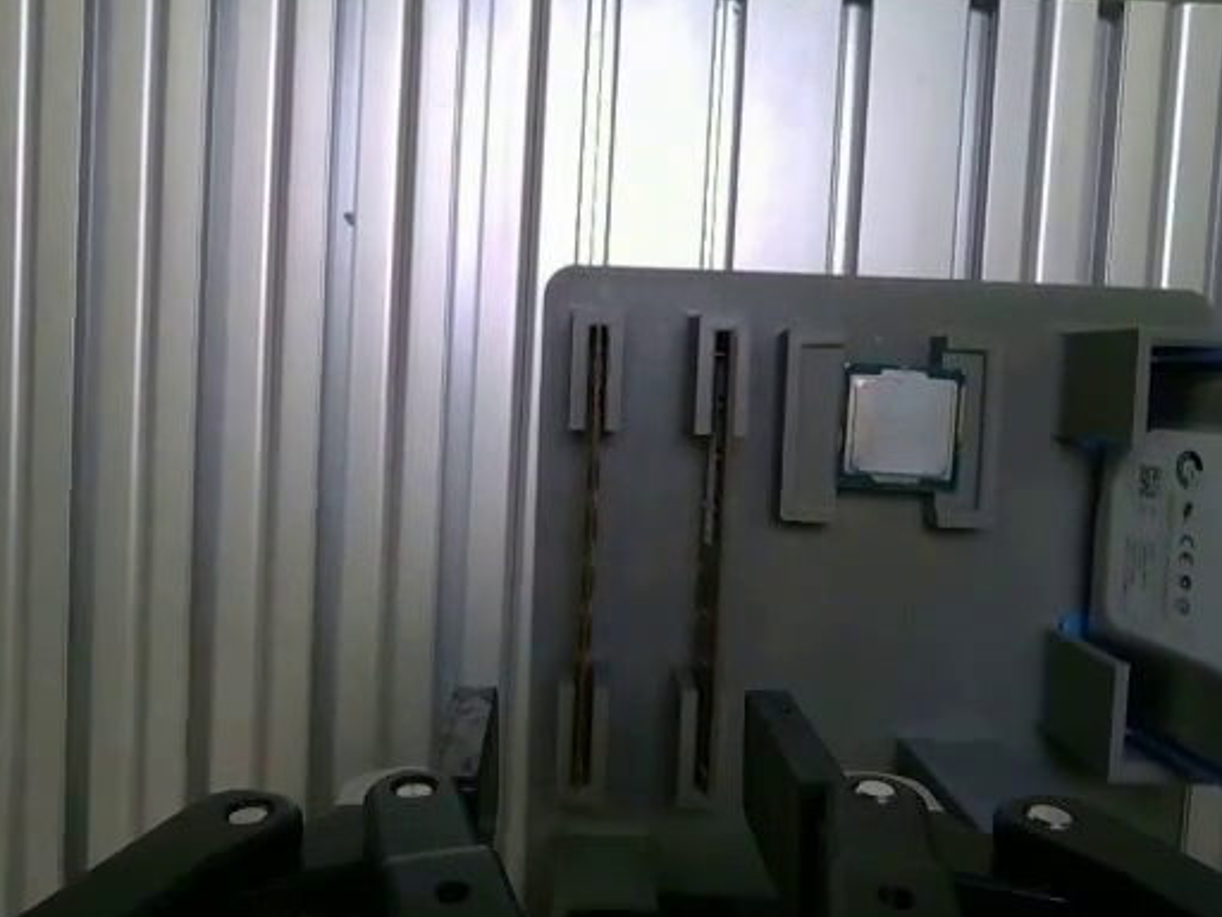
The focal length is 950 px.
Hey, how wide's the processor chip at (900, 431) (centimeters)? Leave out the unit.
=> 3.4
